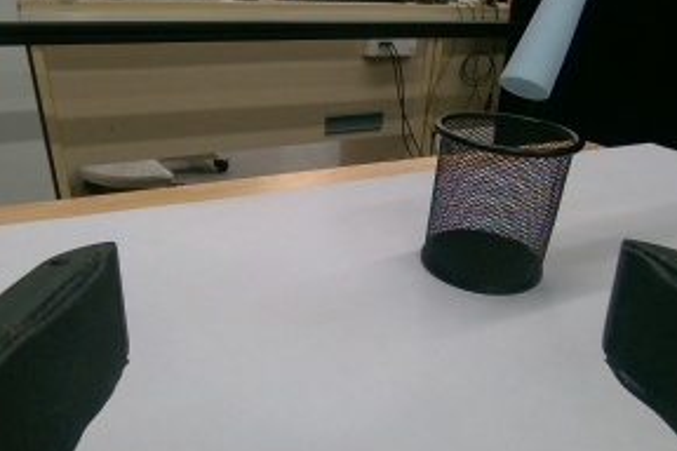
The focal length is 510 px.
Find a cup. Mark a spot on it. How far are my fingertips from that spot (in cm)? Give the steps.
Where the fingertips would meet: pixel (354, 259), depth ≈ 11.2 cm
Cup: pixel (504, 163), depth ≈ 28.5 cm
Forward = object depth - fingertip depth = 28.5 - 11.2 = 17.3 cm
Right of the fingertips ≈ 10.0 cm
Down from the fingertips ≈ -4.3 cm
Straight-line distance = √(forward² + right² + down²) = √(17.3² + 10.0² + (-4.3)²) = 20.4 cm
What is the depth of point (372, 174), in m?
0.573
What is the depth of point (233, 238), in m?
0.383
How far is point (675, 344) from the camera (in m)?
0.076
